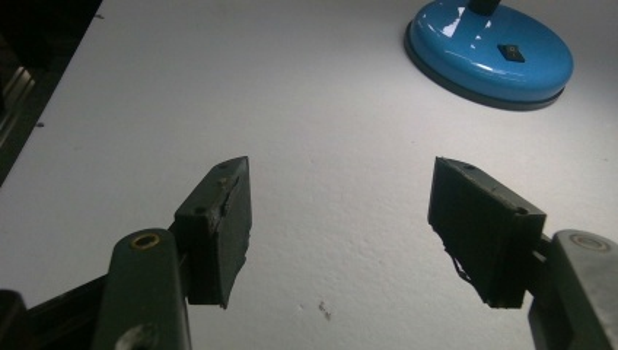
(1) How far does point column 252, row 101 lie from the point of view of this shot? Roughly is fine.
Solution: 216 mm.
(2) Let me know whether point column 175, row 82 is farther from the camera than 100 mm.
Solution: Yes.
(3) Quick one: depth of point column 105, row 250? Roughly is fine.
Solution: 143 mm.
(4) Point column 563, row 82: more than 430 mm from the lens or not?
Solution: No.
